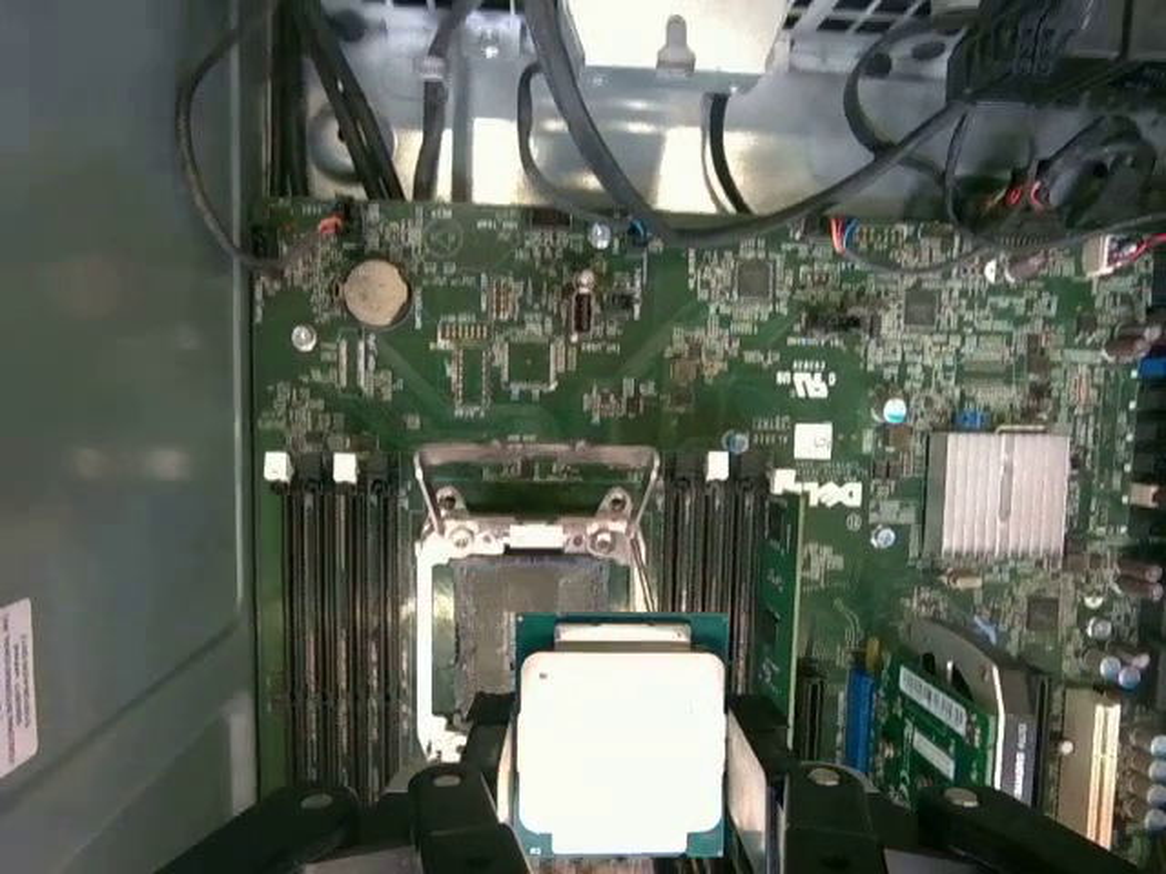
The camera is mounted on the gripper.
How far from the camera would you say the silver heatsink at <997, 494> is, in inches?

9.5 in

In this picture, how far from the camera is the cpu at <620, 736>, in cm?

14.2 cm

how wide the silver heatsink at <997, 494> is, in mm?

48 mm

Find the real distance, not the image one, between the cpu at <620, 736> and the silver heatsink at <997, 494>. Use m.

0.170 m

